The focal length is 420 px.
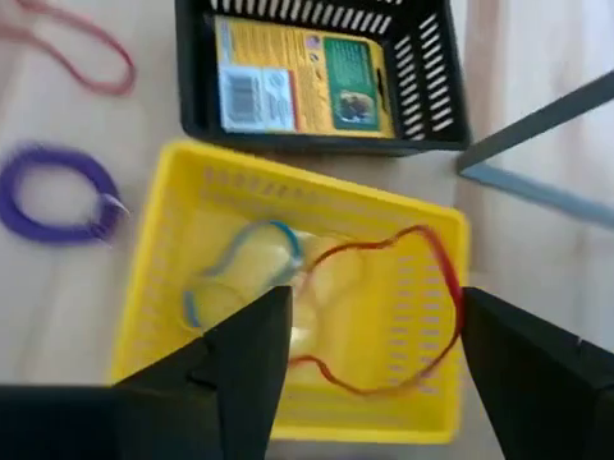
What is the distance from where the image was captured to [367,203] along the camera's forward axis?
0.208 m

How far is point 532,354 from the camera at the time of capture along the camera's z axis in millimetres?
69

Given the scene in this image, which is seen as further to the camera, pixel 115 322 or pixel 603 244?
pixel 603 244

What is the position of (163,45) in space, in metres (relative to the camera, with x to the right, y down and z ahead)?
(-0.082, -0.106, 0.244)

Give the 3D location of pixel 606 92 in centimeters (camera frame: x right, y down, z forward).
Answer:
(14.0, -6.4, 18.3)

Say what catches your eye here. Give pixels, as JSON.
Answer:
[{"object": "red band", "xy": [389, 307]}]

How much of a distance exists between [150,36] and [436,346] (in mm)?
234

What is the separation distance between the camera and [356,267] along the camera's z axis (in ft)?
0.818

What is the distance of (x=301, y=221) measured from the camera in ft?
0.772

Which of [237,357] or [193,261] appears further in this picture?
[193,261]

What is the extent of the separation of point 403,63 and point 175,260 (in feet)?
0.631

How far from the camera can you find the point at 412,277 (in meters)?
0.237

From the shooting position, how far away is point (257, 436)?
0.079 m

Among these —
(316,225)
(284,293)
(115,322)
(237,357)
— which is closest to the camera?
(237,357)

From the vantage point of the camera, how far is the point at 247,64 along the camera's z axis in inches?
9.62

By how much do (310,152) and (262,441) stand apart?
0.652ft

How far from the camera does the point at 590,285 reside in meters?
0.309

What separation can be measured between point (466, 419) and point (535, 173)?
19.2 centimetres
